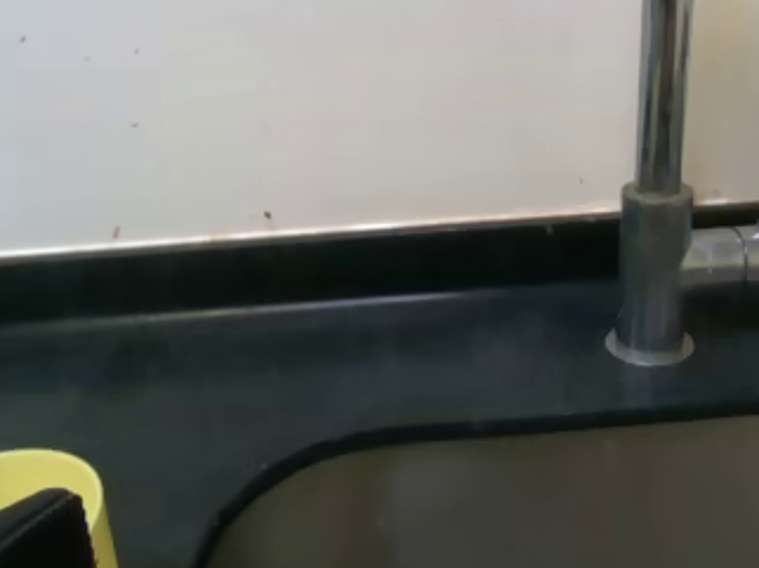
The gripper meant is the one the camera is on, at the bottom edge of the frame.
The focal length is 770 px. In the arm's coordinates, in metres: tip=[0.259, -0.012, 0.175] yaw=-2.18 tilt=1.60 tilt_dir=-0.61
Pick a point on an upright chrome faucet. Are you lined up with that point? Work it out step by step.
Upright chrome faucet: at (661, 107)
Spot straight below the gripper: below the picture
Offset right in the picture ≈ 0.090 m
Offset up in the picture ≈ 0.309 m
Picture right, in the arm's axes = (cos(yaw), sin(yaw)) = (cos(-2.18), sin(-2.18)) = (-0.572, -0.820)
Picture up, in the arm's axes = (-sin(yaw), cos(yaw)) = (0.820, -0.572)
Move = offset right * picture right + offset up * picture up = 0.090 * (-0.572, -0.820) + 0.309 * (0.820, -0.572) = (0.202, -0.251) m
Target = tip + move = (0.259, -0.012) + (0.202, -0.251) = (0.461, -0.263) m
Length of the move = sqrt(0.202^2 + (-0.251)^2) = 0.322 m
Lined up (within 0.02 m)? 0.322 >= 0.02, so no
